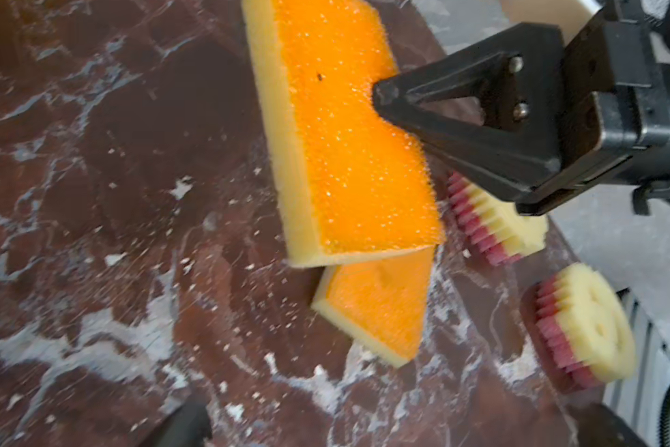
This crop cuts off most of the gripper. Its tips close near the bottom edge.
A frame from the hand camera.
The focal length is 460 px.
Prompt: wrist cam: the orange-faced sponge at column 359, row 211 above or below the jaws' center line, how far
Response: 0.4 cm up

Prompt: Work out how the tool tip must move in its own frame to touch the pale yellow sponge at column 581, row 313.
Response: 17.4 cm right, 20.3 cm down, 24.8 cm forward

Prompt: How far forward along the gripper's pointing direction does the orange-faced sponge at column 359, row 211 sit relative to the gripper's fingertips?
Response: 7.6 cm

